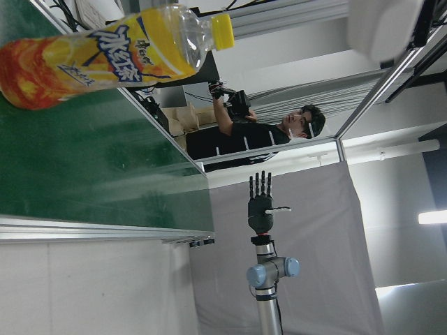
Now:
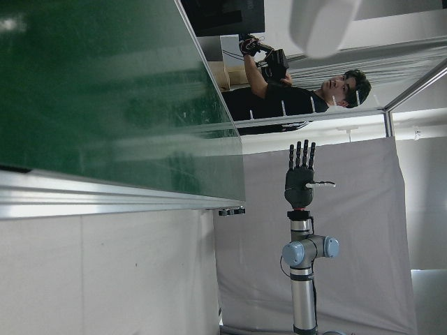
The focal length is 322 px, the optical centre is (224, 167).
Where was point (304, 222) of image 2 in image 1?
[267, 246]
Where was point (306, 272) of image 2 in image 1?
[269, 292]
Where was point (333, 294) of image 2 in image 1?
[306, 314]
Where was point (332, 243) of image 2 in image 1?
[291, 263]
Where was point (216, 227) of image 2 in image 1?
[192, 259]
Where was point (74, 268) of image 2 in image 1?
[42, 296]
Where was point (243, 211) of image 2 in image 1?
[212, 241]
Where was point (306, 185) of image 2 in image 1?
[266, 211]
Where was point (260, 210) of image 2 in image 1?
[231, 239]
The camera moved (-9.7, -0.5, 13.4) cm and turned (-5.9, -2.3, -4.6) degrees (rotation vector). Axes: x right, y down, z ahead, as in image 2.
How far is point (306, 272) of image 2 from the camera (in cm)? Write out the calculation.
In image 1: (269, 292)
Lens distortion: small
Without the rotation = (269, 292) rotated by (5.9, 2.3, 4.6) degrees = (272, 259)
Parallax in x = 272 - 306 = -34 px
Pixels from centre = 272 - 224 = 48 px
Depth = (focal length * move right - pixels from centre * move ahead) / parallax = (322 * (-9.7) - 48 * 13.4) / (-34) = (-3123.4 - 643.2) / (-34) = -3766.6 / (-34) = 110.8 cm
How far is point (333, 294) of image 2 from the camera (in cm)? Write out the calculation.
In image 1: (306, 314)
Lens distortion: small
Without the rotation = (306, 314) rotated by (5.9, 2.3, 4.6) degrees = (306, 283)
Parallax in x = 306 - 333 = -27 px
Pixels from centre = 306 - 224 = 82 px
Depth = (focal length * move right - pixels from centre * move ahead) / parallax = (322 * (-9.7) - 82 * 13.4) / (-27) = (-3123.4 - 1098.8) / (-27) = -4222.2 / (-27) = 156.4 cm
